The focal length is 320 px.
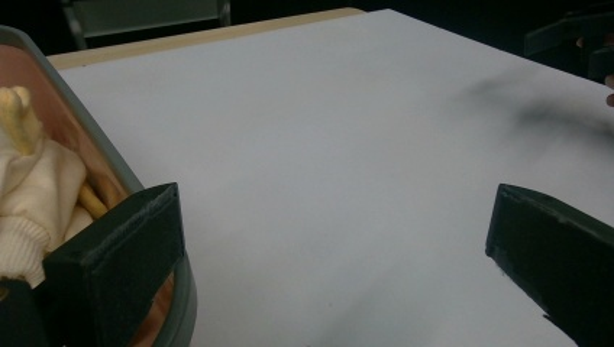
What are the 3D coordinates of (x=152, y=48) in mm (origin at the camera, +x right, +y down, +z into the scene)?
(-226, -184, 457)

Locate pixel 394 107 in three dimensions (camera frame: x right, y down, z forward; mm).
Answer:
(103, -78, 369)

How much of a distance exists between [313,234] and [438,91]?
296mm

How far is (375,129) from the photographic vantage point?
0.330 metres

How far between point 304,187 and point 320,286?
0.282ft

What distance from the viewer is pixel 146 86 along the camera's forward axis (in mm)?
341

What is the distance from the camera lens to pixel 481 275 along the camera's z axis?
0.700ft

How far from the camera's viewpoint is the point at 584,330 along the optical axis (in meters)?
0.064

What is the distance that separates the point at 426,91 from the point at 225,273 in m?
0.343

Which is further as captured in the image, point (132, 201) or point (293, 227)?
point (293, 227)

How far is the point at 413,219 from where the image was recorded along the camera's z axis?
0.244m

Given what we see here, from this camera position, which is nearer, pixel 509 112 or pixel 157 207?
pixel 157 207

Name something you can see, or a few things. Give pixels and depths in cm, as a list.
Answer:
- cloth (36, 181): 13.4 cm
- bin wall (87, 130): 14.3 cm

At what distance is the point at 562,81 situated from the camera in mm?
488

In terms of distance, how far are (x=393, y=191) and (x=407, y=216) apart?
0.087 feet

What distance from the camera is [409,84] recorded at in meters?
0.419

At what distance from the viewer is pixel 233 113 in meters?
0.321

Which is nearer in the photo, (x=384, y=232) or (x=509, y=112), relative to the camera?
(x=384, y=232)
